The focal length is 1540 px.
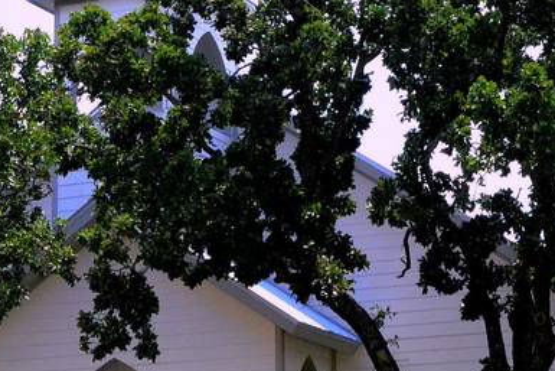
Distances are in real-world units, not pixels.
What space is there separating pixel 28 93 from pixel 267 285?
4.52 m

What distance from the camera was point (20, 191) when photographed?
18871mm

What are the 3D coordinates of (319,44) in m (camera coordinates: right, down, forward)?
(0.47, -1.60, 17.59)

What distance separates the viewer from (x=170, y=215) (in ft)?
58.0

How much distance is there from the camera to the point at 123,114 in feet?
59.5

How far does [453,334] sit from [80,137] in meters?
6.14

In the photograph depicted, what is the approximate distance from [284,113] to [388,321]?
16.3 feet

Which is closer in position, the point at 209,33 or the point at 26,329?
the point at 26,329

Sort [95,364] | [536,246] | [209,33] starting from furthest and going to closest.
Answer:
[209,33] > [95,364] > [536,246]

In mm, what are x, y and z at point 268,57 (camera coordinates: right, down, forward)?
(-104, -1502, 18122)

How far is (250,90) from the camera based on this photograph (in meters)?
18.2

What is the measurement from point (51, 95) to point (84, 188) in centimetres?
620

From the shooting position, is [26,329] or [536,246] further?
[26,329]

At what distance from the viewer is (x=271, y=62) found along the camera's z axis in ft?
59.4

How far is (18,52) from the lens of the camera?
62.7 feet

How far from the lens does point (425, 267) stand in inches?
752

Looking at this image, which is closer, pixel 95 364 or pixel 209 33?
pixel 95 364

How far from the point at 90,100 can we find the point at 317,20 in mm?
3069

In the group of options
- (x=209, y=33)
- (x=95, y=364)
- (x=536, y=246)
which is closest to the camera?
(x=536, y=246)

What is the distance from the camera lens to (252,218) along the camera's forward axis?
704 inches

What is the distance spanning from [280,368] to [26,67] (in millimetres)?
5165

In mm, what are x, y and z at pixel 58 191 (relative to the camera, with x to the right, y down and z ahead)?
(-3620, 95, 25307)

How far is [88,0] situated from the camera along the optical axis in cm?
2697
